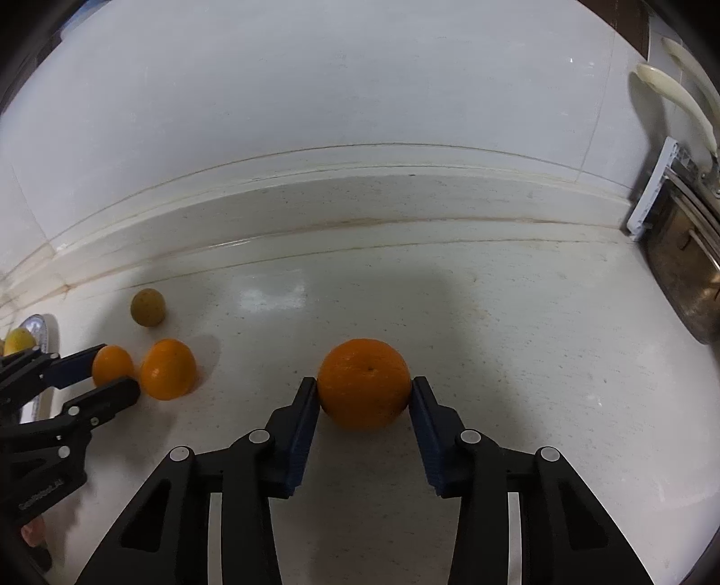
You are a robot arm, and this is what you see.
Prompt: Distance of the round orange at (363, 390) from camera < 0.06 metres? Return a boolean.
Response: False

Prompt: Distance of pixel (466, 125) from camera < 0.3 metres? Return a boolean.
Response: True

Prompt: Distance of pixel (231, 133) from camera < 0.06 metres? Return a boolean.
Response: False

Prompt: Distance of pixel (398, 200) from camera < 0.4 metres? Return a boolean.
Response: True

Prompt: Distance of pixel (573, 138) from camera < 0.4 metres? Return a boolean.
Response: True

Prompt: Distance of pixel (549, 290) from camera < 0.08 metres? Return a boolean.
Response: False

